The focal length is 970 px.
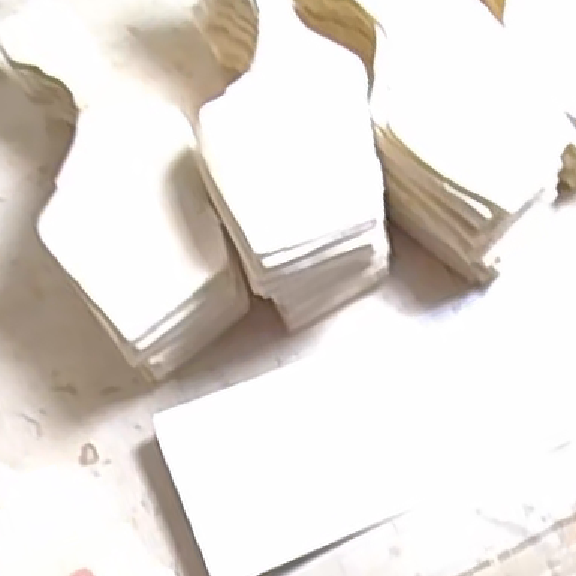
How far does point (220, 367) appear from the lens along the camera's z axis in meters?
0.544

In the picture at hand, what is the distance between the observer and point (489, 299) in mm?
544

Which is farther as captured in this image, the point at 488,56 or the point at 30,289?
the point at 488,56

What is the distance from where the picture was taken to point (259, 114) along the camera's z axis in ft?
1.542

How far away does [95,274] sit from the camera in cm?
48.1

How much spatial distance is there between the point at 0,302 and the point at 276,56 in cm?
21.2

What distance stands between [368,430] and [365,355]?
41 millimetres

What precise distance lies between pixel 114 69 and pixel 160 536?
28.0cm

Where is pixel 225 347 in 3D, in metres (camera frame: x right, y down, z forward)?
(-0.035, 0.034, 0.546)

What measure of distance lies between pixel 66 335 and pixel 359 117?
0.207m

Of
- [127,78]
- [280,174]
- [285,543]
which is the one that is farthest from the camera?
[127,78]

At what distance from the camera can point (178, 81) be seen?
59.1 centimetres

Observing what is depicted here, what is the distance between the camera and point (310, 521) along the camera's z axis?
1.680 ft

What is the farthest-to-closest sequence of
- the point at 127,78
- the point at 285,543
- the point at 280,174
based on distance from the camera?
the point at 127,78 → the point at 285,543 → the point at 280,174

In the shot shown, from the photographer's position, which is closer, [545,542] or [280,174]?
[280,174]

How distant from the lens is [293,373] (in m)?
0.534

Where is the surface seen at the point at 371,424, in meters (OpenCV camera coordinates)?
(0.046, 0.074, 0.530)

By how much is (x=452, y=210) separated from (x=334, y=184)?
0.064 m

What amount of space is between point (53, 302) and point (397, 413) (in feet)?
0.669

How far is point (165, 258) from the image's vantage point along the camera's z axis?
48.3 centimetres

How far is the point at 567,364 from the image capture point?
21.07 inches

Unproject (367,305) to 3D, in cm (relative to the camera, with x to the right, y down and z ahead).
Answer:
(4.5, 1.0, 54.9)
